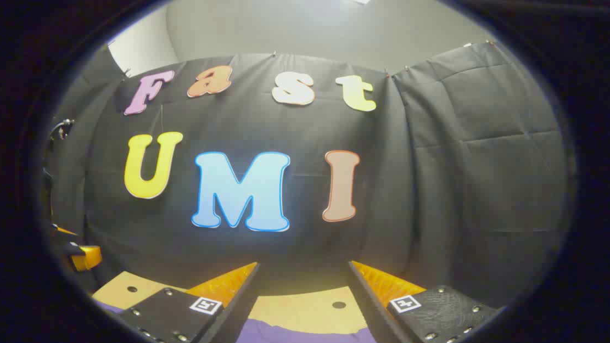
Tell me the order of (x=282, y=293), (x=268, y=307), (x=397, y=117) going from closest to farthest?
(x=268, y=307) → (x=282, y=293) → (x=397, y=117)

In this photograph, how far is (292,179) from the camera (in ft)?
2.188

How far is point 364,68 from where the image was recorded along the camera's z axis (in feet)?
3.422

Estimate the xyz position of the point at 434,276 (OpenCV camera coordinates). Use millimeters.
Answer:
(549, 486, 460)

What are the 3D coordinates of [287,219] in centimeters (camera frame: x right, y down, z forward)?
(-6.3, 19.9, 62.3)

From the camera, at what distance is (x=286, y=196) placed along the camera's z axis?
647 mm

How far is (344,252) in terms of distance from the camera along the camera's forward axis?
67.1 centimetres

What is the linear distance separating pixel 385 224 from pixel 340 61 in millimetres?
1234

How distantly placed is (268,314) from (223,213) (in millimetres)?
464

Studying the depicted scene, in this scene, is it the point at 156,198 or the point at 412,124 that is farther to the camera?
the point at 412,124

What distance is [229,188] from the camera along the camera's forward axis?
1.929 ft

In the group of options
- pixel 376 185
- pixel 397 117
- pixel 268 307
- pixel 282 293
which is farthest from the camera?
pixel 397 117

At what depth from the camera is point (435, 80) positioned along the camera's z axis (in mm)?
702

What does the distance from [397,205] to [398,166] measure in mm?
217

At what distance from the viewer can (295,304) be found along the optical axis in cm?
49.9

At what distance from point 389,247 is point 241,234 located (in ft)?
2.094

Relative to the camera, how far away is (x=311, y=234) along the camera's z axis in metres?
0.644

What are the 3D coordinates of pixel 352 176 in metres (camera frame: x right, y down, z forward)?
(0.204, 0.025, 0.730)

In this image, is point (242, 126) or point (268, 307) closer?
point (268, 307)

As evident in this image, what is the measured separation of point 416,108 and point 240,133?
3.123 ft

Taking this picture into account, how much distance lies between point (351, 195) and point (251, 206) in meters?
0.403

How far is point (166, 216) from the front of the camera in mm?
509

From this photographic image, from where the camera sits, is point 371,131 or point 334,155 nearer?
point 334,155
